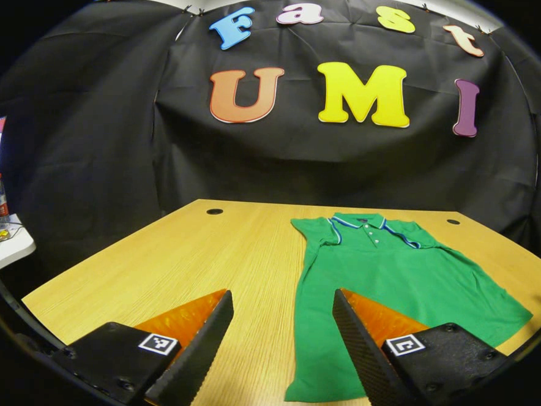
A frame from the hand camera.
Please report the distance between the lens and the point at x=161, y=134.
28.1 in
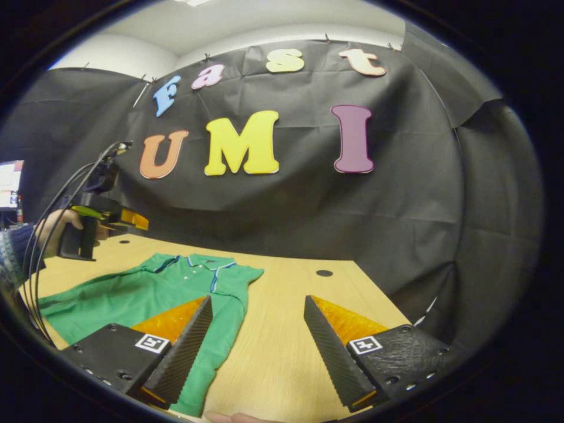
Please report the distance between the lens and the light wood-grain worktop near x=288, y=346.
9.1 in
